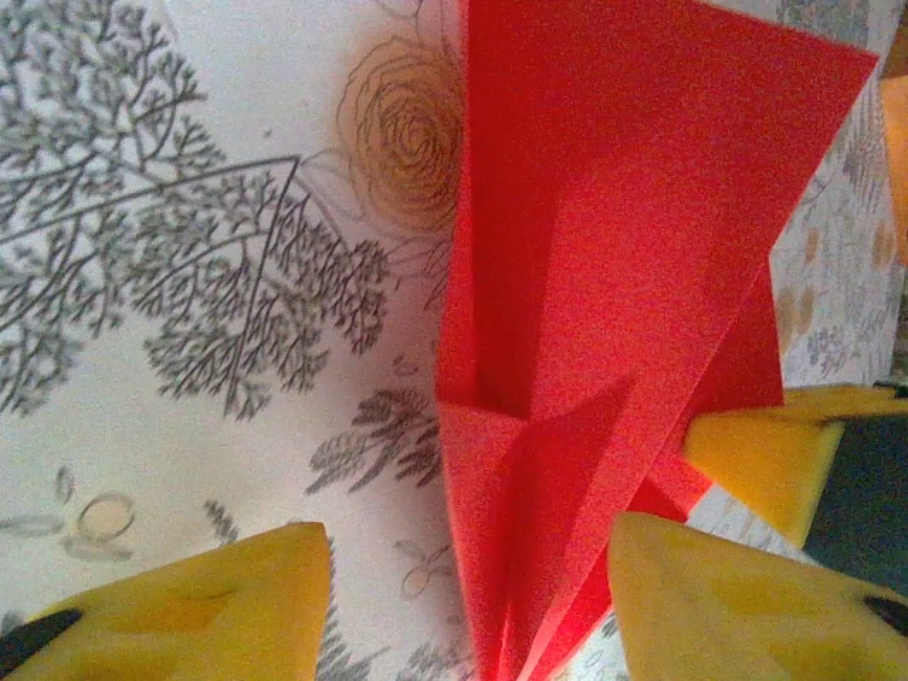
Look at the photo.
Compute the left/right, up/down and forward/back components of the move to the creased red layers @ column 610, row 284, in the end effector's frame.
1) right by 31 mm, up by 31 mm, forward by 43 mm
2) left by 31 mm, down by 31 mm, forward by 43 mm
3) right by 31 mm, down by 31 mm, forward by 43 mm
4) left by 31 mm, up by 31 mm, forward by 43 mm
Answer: 1
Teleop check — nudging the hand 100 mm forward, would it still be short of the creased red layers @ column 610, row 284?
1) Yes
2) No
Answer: 2
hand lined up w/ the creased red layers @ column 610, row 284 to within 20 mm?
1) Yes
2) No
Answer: 2
